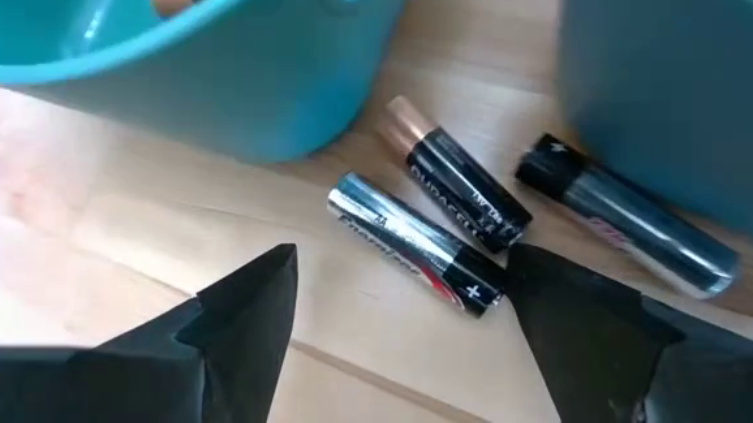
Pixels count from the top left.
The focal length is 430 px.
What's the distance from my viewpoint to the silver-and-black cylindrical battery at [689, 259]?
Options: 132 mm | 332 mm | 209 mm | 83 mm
83 mm
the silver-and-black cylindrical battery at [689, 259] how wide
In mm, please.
12 mm
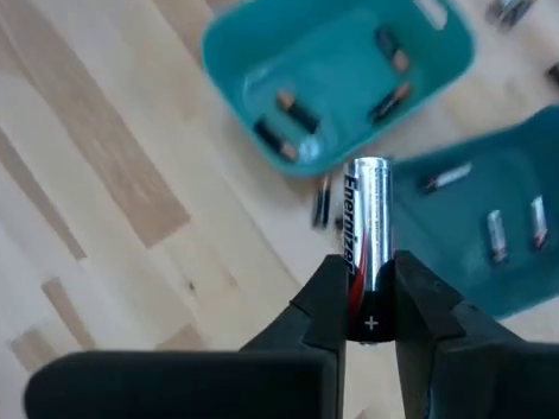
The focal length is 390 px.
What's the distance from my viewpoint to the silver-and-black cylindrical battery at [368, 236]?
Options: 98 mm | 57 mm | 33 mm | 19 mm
98 mm
